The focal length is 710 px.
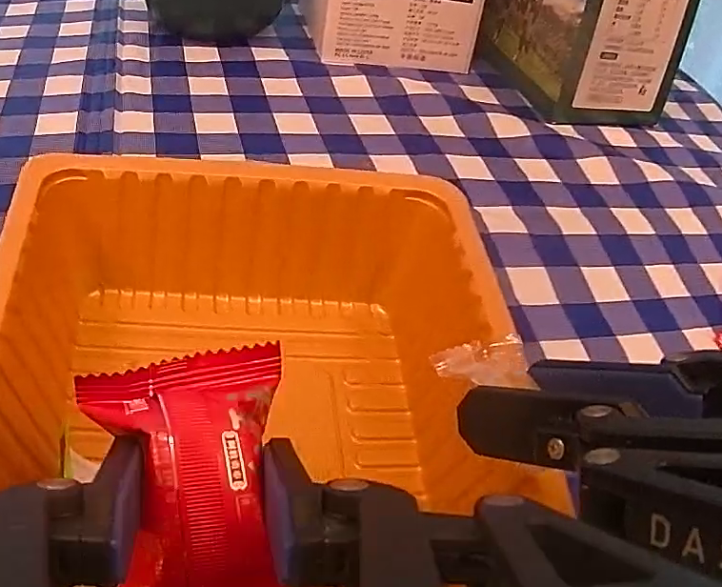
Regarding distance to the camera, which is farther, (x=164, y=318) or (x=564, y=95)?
(x=564, y=95)

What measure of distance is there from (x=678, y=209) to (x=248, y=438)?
0.453 m

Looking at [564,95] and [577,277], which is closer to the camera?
[577,277]

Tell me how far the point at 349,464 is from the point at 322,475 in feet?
0.047

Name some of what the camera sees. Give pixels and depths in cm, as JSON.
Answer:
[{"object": "orange tray", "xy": [226, 212], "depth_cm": 33.0}]

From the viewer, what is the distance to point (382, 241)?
1.164ft

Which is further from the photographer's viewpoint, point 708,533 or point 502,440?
point 502,440

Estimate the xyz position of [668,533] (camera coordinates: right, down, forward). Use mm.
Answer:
(58, 42, 115)

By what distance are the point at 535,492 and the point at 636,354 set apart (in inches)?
7.21

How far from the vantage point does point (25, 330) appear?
0.255m

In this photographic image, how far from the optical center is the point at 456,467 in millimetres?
286

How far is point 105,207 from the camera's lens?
0.315 m

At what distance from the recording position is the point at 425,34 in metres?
0.559

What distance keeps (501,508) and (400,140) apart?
41.4cm

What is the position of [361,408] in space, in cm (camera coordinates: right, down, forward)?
(0.1, 5.2, 32.5)

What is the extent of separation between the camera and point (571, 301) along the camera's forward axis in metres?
0.407

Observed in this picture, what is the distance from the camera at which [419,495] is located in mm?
298

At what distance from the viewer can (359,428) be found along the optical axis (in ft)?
1.040
